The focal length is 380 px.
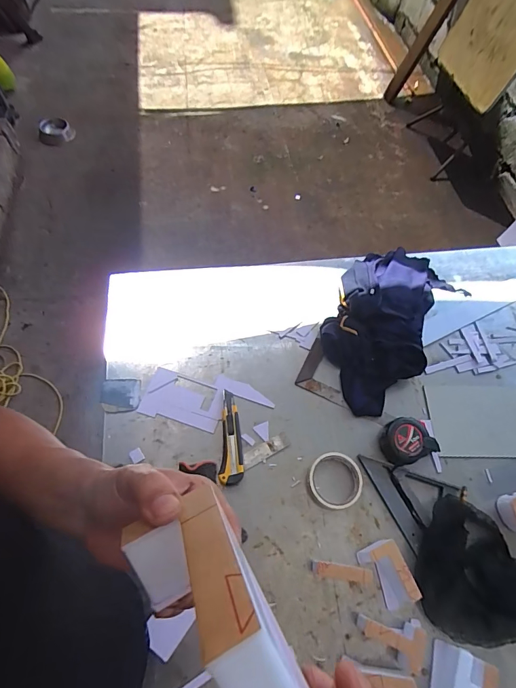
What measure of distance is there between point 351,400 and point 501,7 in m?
2.083

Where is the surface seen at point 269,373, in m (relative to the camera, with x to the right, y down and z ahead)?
(0.024, 0.059, 0.761)

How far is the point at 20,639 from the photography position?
0.280 meters

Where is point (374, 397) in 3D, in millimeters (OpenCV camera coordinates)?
(224, 104, 732)

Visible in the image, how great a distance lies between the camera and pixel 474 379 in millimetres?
772

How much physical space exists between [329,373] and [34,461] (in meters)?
0.544

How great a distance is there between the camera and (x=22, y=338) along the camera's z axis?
1695 millimetres

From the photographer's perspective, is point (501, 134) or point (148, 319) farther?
point (501, 134)

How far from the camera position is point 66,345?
64.95 inches

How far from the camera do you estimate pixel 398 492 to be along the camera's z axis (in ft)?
2.168

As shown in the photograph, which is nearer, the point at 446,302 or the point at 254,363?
the point at 254,363

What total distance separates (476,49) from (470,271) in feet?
5.392

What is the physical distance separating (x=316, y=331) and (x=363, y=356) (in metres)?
0.118

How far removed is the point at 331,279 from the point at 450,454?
44.8cm

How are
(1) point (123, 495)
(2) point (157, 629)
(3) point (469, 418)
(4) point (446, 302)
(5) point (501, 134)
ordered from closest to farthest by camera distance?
(1) point (123, 495), (2) point (157, 629), (3) point (469, 418), (4) point (446, 302), (5) point (501, 134)

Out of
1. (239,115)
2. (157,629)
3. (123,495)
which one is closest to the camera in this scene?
(123,495)

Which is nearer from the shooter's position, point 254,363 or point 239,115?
point 254,363

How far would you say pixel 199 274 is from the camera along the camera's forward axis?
890 mm

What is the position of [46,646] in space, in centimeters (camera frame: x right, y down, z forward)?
(-16.8, 24.0, 30.2)

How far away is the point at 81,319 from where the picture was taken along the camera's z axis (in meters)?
1.711

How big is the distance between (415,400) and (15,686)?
0.694m

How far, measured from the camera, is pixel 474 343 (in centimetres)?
80.5

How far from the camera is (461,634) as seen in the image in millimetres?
561
